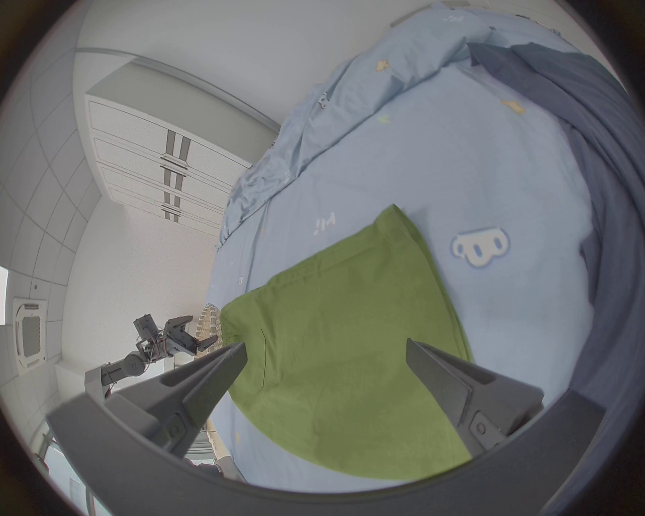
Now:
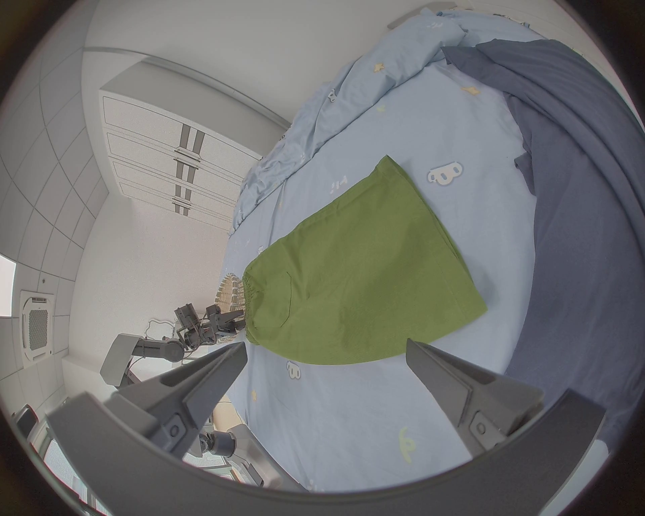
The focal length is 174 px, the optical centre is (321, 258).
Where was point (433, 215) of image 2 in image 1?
[455, 319]
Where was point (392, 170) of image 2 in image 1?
[399, 231]
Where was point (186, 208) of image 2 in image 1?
[176, 214]
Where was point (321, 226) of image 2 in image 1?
[299, 286]
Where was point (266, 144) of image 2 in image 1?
[256, 152]
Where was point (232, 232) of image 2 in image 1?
[219, 246]
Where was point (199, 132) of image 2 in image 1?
[184, 138]
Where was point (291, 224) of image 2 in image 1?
[271, 262]
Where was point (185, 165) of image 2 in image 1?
[173, 172]
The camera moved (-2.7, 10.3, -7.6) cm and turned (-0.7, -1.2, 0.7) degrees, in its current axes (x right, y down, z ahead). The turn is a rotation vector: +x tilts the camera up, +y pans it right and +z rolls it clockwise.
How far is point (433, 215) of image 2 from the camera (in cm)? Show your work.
Match in image 1: (455, 319)
Lens distortion: too large to triangulate
Depth ≈ 19.4 cm
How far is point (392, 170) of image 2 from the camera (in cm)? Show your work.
Match in image 1: (399, 231)
Lens distortion: too large to triangulate
Depth ≈ 23.9 cm
